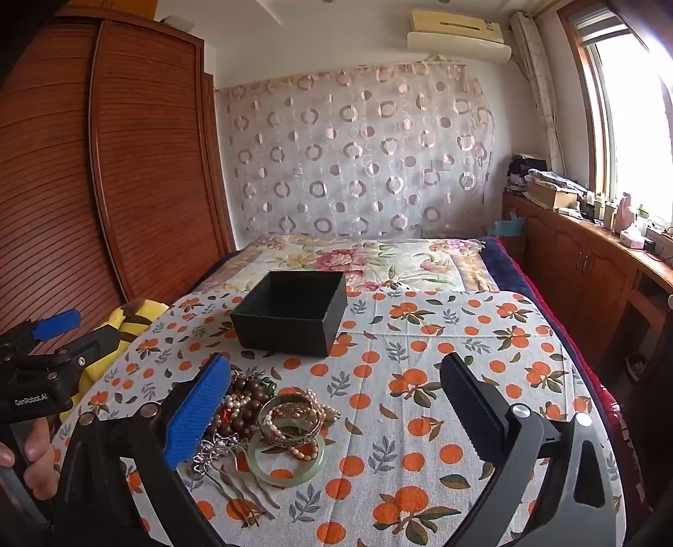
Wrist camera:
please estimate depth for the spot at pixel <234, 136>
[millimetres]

The camera is 1952 millimetres from the spot at pixel <234, 136>.

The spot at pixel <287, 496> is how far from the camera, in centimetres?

About 15.7 centimetres.

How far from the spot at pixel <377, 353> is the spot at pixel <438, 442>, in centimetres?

13.9 centimetres or so.

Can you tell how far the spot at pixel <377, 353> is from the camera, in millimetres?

Looks like 307 millimetres.

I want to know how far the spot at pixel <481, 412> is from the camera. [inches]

Depth: 2.5 inches.

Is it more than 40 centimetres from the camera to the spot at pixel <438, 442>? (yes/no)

No.

